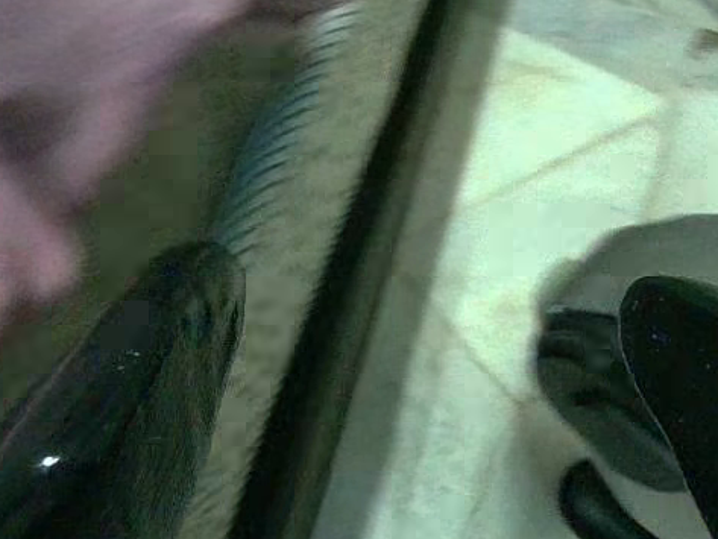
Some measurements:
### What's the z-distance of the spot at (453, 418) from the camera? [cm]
55.1 cm

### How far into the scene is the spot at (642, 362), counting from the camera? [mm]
97 mm

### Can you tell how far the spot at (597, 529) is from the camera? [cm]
47.0 cm

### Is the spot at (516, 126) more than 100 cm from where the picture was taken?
No

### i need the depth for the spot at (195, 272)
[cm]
8.6 cm

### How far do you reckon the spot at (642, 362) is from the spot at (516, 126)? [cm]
58.8 cm

